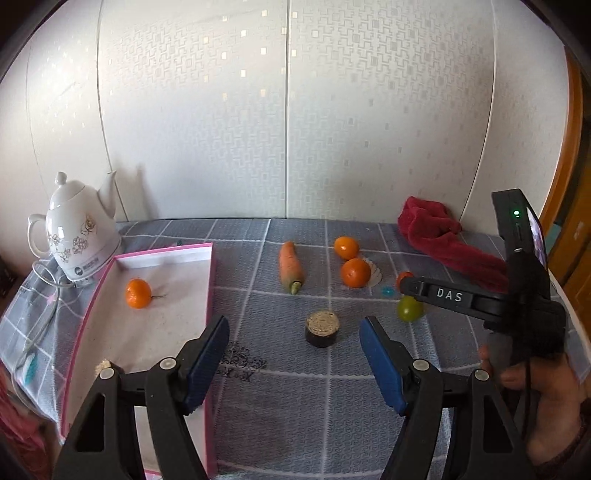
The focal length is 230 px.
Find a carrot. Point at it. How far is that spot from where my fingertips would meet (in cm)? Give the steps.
Where the fingertips would meet: pixel (293, 316), depth ≈ 13.1 cm
Carrot: pixel (290, 268), depth ≈ 28.8 cm
Forward = object depth − fingertip depth = 28.8 − 13.1 = 15.7 cm
Right of the fingertips ≈ -0.4 cm
Down from the fingertips ≈ -2.0 cm
Straight-line distance = √(forward² + right² + down²) = √(15.7² + (-0.4)² + (-2.0)²) = 15.8 cm
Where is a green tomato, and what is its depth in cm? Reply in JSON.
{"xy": [409, 309], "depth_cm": 24.1}
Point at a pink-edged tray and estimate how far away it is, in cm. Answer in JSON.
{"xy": [130, 337], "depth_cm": 22.0}
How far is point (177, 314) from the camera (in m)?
0.26
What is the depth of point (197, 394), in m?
0.07
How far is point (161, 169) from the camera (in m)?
0.37
